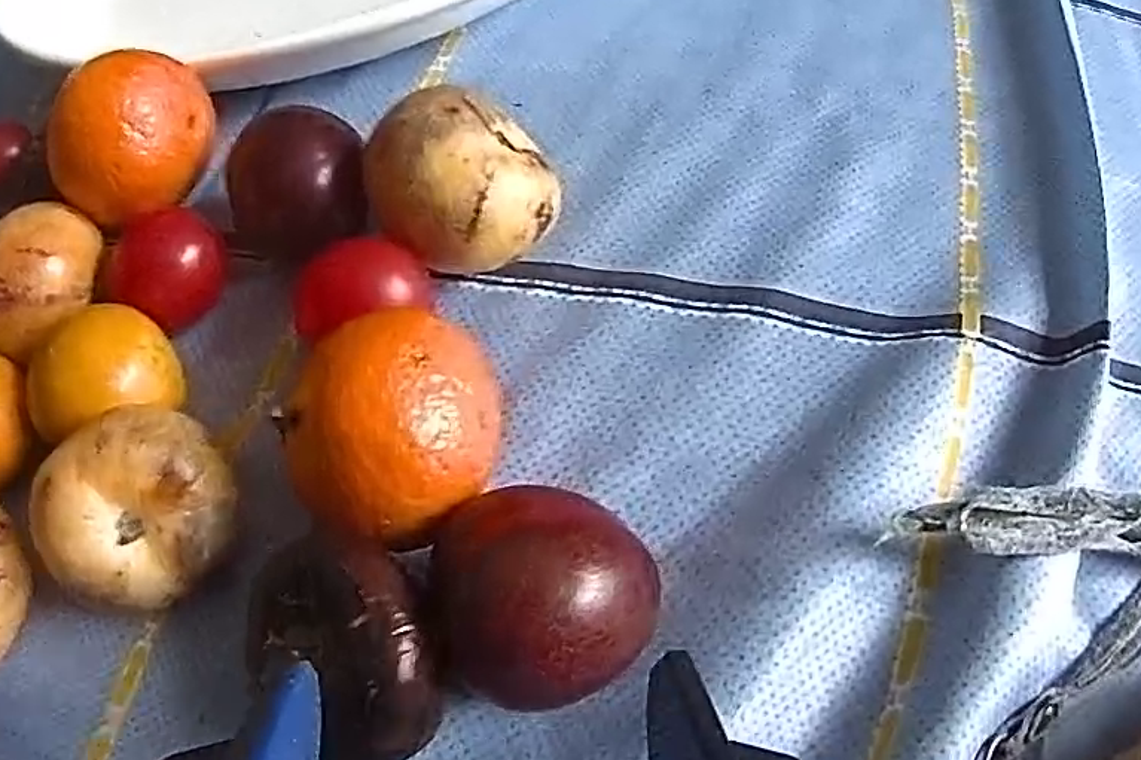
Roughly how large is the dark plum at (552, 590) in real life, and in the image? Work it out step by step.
Real span ≈ 3.8 cm
Endpoints: (434, 624), (655, 562)
Apparent span = √((655 - 434)² + (624 - 562)²) = 230 px
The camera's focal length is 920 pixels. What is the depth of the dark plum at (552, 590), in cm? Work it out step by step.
Depth = focal length · real span / apparent span = 920 · 3.8 / 230 = 15.2 cm
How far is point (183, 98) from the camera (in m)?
0.21
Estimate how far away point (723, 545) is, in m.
0.18
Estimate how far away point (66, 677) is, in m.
0.19
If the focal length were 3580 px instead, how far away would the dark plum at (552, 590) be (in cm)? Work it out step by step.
Depth = focal length · real span / apparent span = 3580 · 3.8 / 230 = 59.1 cm
